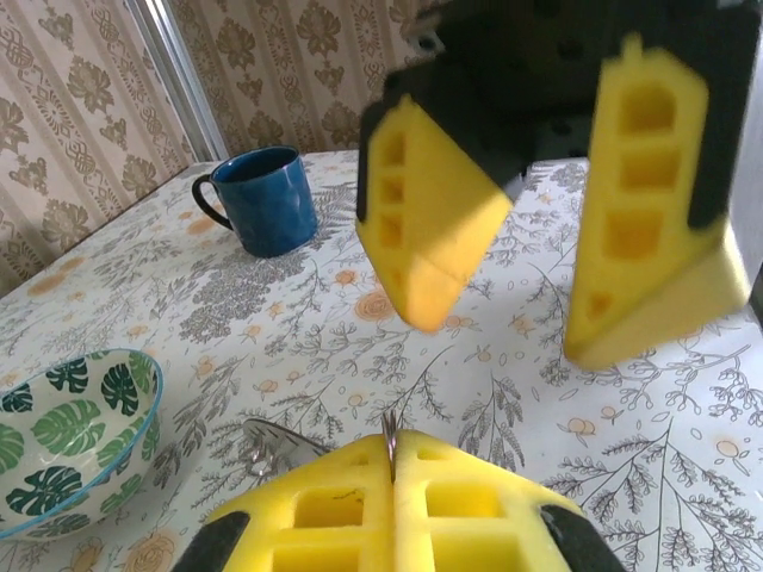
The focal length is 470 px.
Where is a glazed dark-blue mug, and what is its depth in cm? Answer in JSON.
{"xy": [260, 185], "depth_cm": 41.8}
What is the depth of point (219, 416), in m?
0.311
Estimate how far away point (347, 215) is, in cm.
51.7
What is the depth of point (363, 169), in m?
0.144
